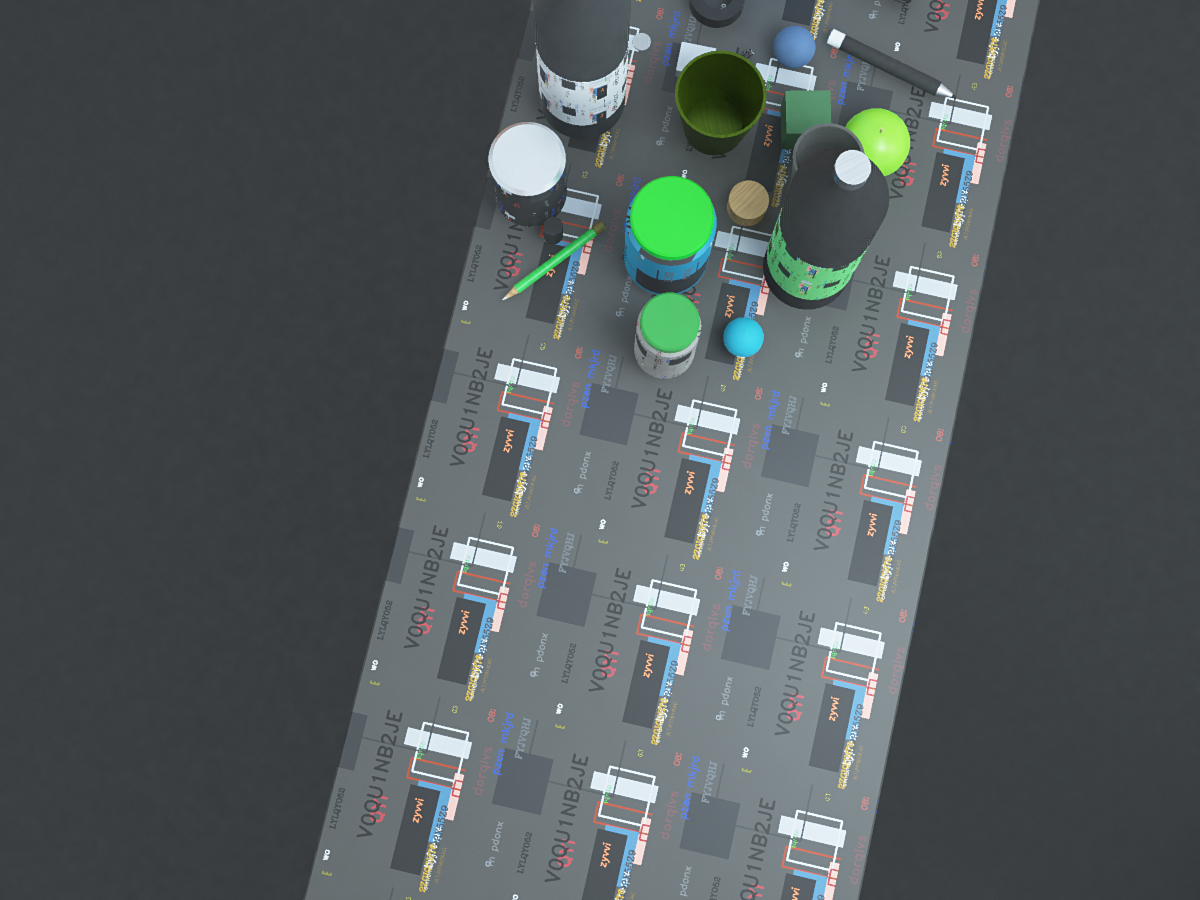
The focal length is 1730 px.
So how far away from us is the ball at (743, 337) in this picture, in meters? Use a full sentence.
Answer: The range from the camera to the ball at (743, 337) is 1.70 metres.
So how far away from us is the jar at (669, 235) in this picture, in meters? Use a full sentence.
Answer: The range from the camera to the jar at (669, 235) is 1.61 metres.
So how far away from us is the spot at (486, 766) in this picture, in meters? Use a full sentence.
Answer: The range from the camera to the spot at (486, 766) is 1.67 metres.
